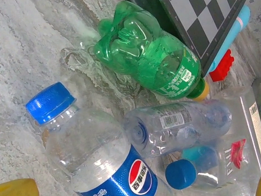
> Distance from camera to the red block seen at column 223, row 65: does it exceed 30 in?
No.
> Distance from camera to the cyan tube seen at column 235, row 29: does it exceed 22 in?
No.
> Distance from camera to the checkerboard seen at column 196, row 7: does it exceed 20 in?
No.
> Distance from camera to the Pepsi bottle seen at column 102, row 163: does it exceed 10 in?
No.
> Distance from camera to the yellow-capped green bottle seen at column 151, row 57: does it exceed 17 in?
No.
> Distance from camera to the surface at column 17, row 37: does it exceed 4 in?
Yes.
